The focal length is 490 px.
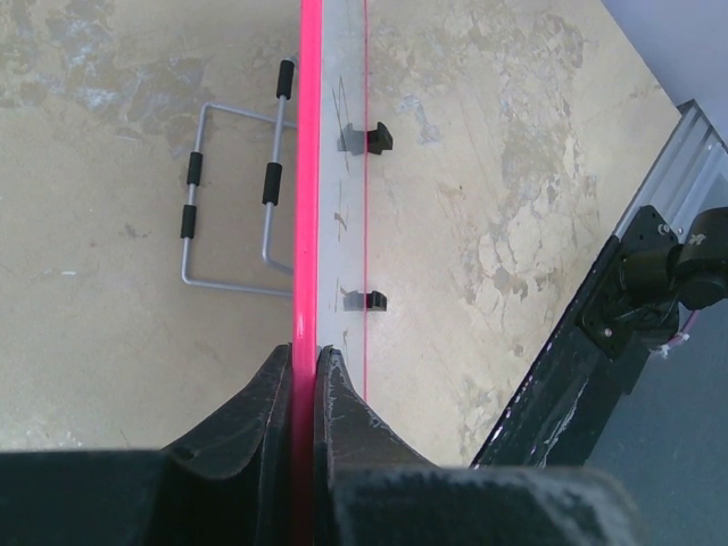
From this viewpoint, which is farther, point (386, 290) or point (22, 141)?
point (386, 290)

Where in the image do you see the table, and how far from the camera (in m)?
(16, 228), 0.330 m

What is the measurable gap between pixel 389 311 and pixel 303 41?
0.340m

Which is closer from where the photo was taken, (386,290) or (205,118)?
(205,118)

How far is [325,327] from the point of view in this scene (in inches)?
5.55

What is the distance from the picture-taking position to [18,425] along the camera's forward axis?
12.44 inches

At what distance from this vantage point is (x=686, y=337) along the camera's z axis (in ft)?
2.057

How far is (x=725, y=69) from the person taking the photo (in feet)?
2.157

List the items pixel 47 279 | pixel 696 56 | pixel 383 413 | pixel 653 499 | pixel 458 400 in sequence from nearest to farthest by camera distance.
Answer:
pixel 47 279 → pixel 383 413 → pixel 458 400 → pixel 653 499 → pixel 696 56

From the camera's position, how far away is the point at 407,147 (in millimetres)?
489

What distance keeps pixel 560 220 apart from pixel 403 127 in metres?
0.219

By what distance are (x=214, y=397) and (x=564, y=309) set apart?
1.283 feet

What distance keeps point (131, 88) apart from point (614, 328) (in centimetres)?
55.6

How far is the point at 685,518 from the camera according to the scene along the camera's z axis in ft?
1.948

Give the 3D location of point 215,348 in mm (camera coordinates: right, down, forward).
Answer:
(-119, 60, 382)

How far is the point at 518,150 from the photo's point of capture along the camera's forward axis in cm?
55.5

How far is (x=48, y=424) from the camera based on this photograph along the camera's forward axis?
1.063 ft

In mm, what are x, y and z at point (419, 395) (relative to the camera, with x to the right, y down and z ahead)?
(51, 115, 462)
